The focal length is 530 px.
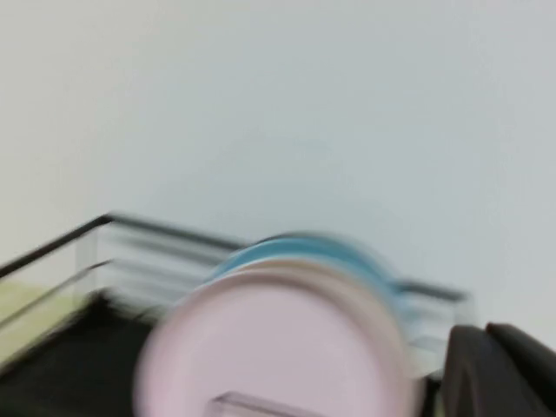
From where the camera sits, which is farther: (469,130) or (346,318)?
(469,130)

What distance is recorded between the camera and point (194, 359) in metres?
0.436

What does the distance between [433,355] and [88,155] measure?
448 mm

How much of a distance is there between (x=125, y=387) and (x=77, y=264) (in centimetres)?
20.1

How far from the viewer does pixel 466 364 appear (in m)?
0.101

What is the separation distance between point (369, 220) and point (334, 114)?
0.400 ft

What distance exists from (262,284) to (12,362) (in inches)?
10.73

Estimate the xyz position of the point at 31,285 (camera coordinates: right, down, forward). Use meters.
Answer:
(-0.289, 0.077, 0.628)

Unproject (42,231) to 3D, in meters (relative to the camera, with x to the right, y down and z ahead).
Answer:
(-0.284, 0.014, 0.643)

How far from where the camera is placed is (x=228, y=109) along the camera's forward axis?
537mm

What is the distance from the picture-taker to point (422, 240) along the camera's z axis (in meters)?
0.566

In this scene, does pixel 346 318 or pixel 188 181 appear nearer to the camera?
pixel 346 318

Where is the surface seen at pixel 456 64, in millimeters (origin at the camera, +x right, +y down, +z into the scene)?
(164, -142, 484)

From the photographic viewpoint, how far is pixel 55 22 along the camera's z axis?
1.723 ft

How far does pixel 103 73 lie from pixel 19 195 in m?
0.193

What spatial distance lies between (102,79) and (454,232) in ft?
1.304

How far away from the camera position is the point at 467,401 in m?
0.101

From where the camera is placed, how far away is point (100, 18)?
0.516 m

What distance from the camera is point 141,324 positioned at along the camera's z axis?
58.9 cm

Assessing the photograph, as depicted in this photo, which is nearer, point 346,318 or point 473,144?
point 346,318

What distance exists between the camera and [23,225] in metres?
0.644
